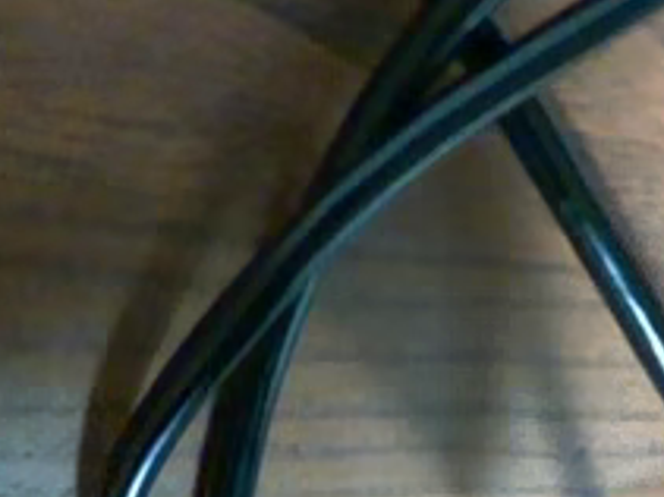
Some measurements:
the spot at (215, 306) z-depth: 0.086 m
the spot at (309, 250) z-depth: 0.086 m
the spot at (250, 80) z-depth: 0.083 m
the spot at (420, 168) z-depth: 0.088 m
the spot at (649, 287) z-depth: 0.109 m
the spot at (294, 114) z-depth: 0.086 m
